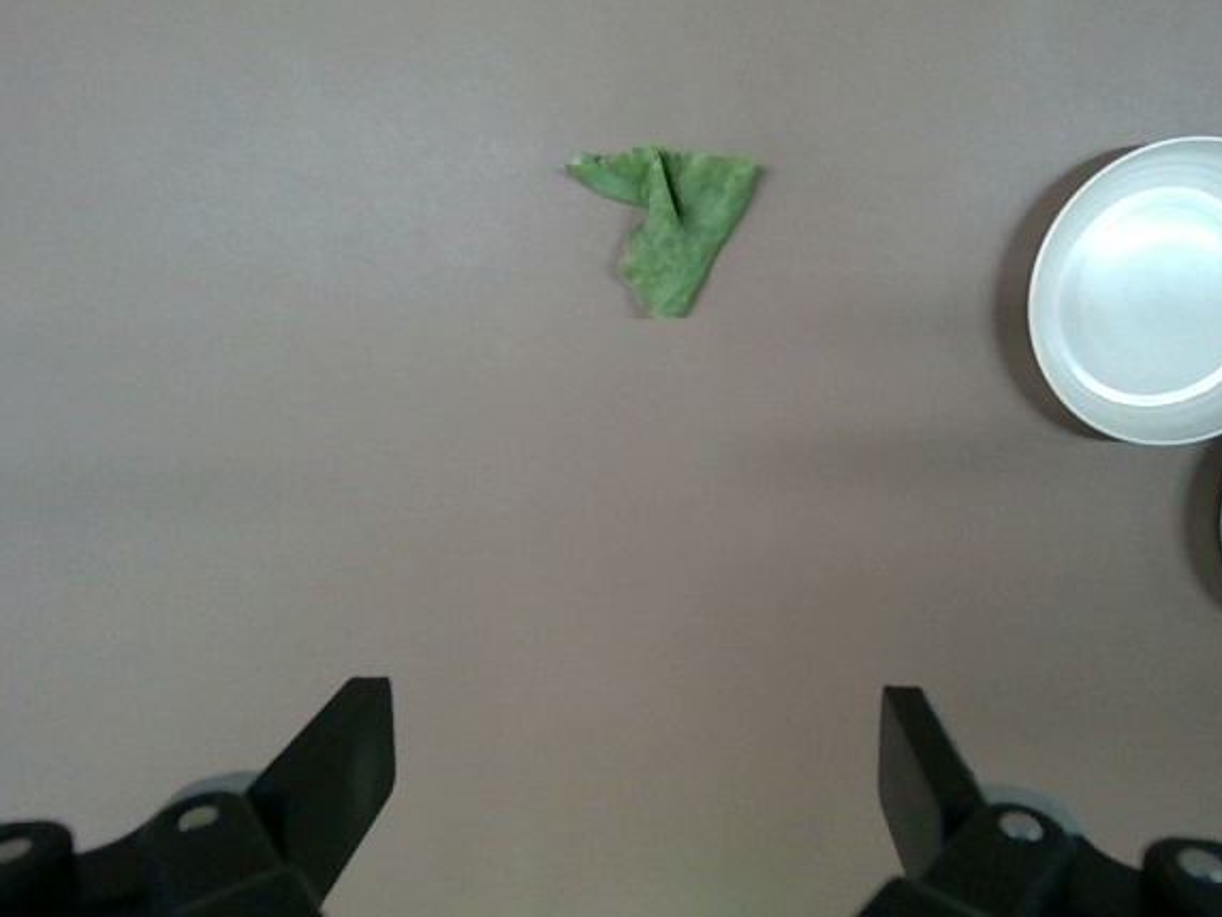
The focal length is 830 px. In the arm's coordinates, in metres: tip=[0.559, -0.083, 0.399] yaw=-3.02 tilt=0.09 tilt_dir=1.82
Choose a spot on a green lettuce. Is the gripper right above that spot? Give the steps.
Green lettuce: at (671, 221)
Where the gripper would land: (668, 400)
Gap right in the image ≈ 0.005 m
Gap up in the image ≈ 0.118 m
Image right, in the arm's axes = (cos(yaw), sin(yaw)) = (cos(-3.02), sin(-3.02)) = (-0.993, -0.121)
Image up, in the arm's axes = (-sin(yaw), cos(yaw)) = (0.121, -0.993)
Move = gap right × image right + gap up × image up = 0.005 × (-0.993, -0.121) + 0.118 × (0.121, -0.993) = (0.009, -0.118) m
Goal = tip + move = (0.559, -0.083) + (0.009, -0.118) = (0.568, -0.201) m
Distance to move = √(0.009² + (-0.118)²) = 0.118 m
Lined up (within 0.02 m)? 0.118 ≥ 0.02, so no
